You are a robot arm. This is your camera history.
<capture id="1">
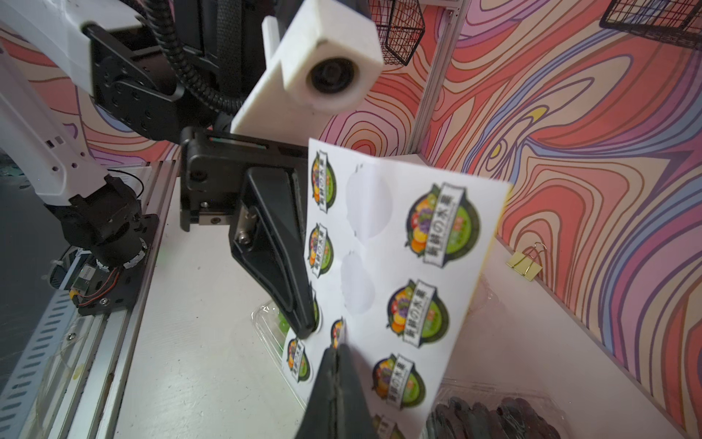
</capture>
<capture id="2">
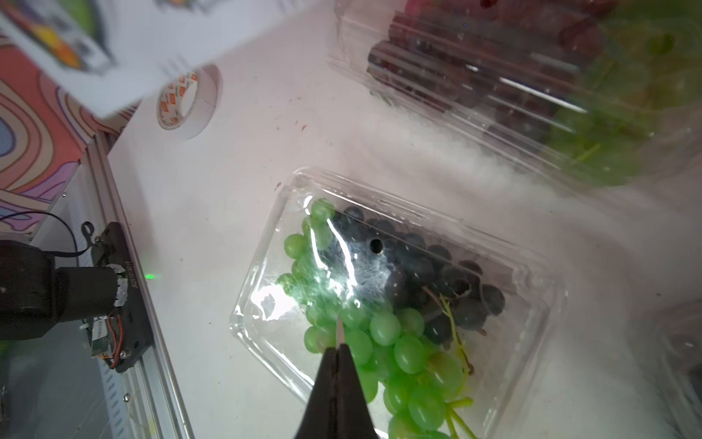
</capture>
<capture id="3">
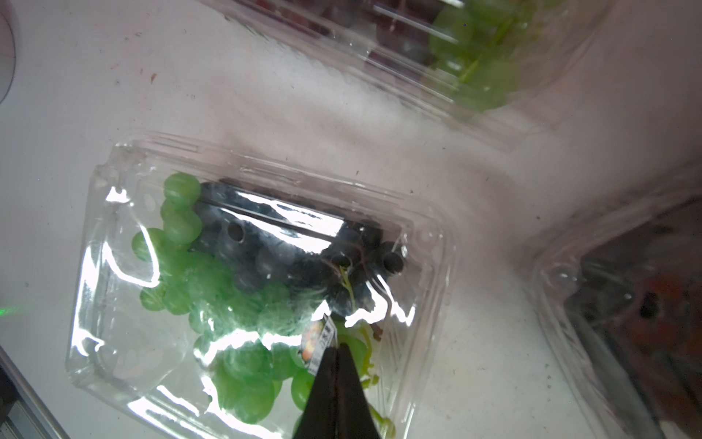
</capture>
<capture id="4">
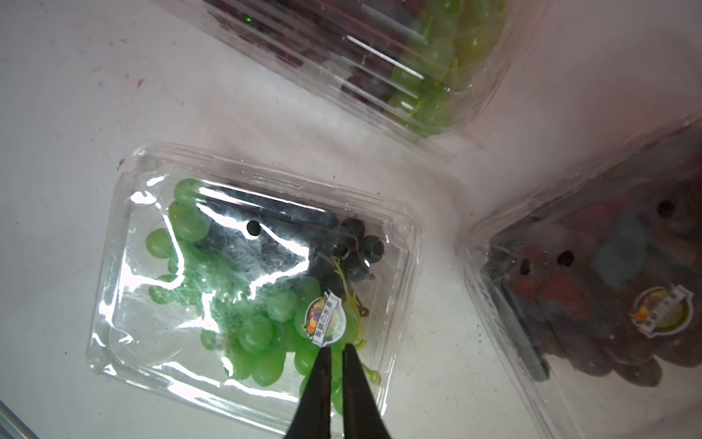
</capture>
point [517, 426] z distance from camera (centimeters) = 19.1
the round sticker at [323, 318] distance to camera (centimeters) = 13.6
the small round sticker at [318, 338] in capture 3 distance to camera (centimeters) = 12.0
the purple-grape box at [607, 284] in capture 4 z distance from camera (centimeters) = 11.8
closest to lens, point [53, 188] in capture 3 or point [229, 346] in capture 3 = point [229, 346] in capture 3
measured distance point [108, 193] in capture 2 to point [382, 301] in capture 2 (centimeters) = 51.3
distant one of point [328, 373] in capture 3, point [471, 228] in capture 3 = point [471, 228] in capture 3
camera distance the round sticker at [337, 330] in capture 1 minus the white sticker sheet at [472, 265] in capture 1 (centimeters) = 4.0
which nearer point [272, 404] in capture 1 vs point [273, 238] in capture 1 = point [273, 238] in capture 1
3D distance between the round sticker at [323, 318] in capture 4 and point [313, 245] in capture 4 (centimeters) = 4.1
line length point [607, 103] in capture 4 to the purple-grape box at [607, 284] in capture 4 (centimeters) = 13.8
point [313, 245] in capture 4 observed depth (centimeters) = 15.5
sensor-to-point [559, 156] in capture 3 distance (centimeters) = 13.7
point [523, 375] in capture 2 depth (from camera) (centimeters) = 16.0
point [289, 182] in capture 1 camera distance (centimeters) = 13.8
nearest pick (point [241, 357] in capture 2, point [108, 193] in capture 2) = point [241, 357] in capture 2
